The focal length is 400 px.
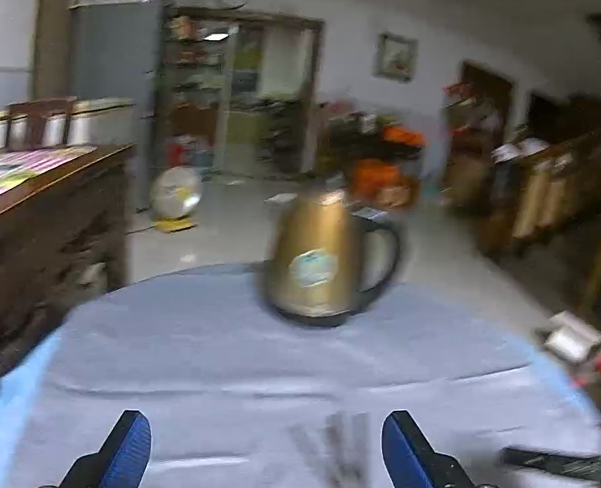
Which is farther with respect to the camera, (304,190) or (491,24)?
(491,24)

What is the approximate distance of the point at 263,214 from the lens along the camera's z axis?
329.8 cm

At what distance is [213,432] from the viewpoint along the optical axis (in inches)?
15.02

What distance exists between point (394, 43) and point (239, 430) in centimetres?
499.3

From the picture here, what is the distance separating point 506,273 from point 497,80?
318.6 cm

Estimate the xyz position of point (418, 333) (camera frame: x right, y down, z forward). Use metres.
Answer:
(0.205, 0.148, 0.656)

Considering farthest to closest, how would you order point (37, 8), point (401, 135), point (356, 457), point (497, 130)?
1. point (497, 130)
2. point (401, 135)
3. point (37, 8)
4. point (356, 457)

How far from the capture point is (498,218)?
10.574 feet

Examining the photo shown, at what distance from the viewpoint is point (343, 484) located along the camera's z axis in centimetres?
34.2

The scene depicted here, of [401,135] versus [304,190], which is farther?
[401,135]

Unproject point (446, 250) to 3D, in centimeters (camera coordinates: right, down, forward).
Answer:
(125.4, 2.0, 328.5)

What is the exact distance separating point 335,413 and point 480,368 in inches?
11.44

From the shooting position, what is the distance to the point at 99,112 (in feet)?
5.373

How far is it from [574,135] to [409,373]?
229.19 inches

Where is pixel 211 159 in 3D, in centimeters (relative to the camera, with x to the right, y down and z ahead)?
(-98.2, -97.6, 436.8)

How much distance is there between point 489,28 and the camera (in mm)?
4358

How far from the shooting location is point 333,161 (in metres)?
4.548

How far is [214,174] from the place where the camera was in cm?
457.5

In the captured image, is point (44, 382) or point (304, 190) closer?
point (44, 382)

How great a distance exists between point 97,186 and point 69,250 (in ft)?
0.533

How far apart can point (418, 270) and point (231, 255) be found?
128.0 centimetres

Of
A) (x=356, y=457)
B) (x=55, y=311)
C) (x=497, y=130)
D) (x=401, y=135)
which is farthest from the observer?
(x=497, y=130)

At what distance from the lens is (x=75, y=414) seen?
35.5cm
